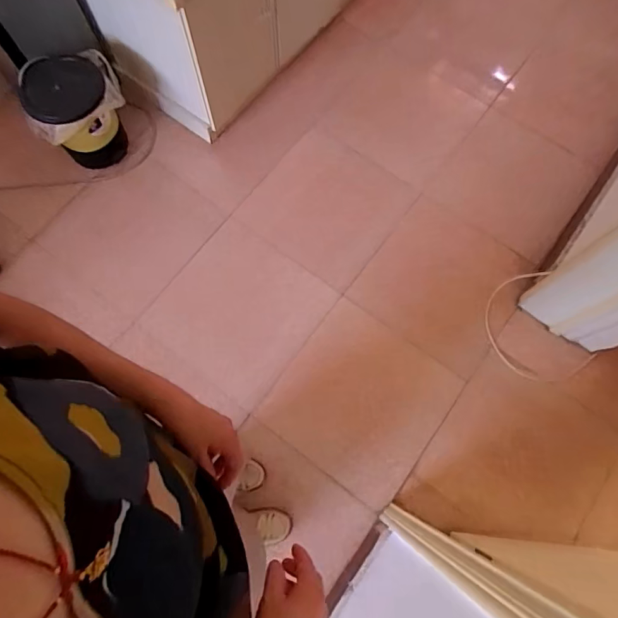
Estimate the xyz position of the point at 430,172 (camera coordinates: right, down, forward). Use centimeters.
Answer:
(47.9, -53.7, 176.1)

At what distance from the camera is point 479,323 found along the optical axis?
1.485 meters

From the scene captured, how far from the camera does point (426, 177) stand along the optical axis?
5.702ft

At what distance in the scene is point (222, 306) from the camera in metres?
1.588

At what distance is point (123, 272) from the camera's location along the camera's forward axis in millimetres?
1593

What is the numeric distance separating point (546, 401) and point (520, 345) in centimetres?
19.3

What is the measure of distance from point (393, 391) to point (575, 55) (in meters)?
1.752

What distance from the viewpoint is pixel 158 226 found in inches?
64.28

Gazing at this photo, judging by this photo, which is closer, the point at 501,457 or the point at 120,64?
the point at 501,457

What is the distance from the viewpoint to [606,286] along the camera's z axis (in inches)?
46.85

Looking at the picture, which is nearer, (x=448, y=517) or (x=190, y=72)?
(x=448, y=517)

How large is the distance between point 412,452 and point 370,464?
0.133m

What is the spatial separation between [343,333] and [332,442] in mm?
355

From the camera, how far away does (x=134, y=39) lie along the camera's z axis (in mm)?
1490

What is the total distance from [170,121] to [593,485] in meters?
1.864

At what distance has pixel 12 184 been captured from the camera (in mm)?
1643

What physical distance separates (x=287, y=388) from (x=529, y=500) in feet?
2.580

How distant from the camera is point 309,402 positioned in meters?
1.449

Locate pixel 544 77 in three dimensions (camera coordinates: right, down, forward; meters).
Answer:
(1.073, -1.056, 2.038)

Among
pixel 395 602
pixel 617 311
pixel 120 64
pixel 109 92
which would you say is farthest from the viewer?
pixel 120 64

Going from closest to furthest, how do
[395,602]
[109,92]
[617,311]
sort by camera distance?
[395,602] → [617,311] → [109,92]

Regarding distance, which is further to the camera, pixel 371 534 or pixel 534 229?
pixel 534 229

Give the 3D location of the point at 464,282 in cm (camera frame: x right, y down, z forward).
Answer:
(53.4, -9.2, 153.3)
